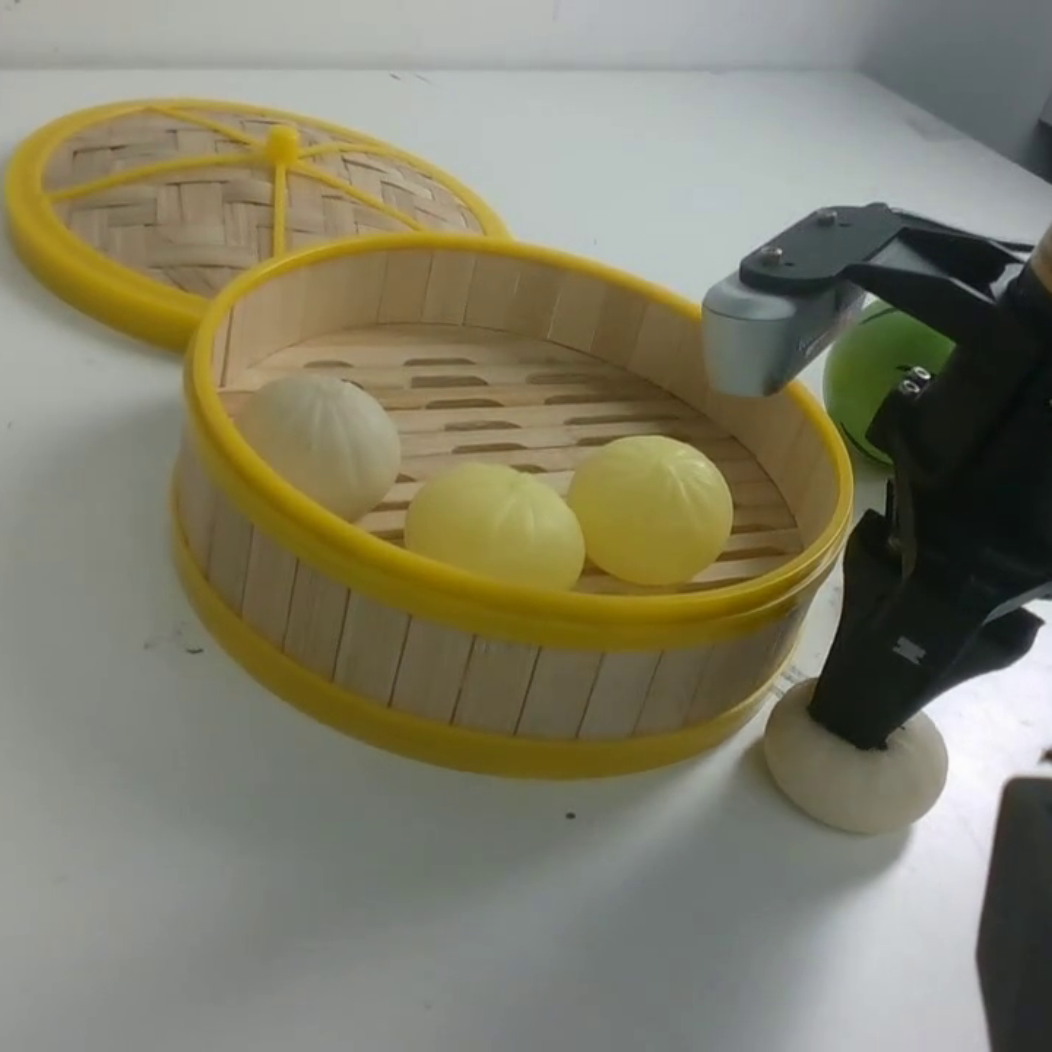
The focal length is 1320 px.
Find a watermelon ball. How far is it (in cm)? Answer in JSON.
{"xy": [890, 345], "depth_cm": 54.7}
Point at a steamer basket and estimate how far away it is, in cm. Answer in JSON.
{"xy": [520, 352], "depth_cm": 53.0}
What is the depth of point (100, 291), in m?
0.51
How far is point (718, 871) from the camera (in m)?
0.38
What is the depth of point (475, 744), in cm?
37.9
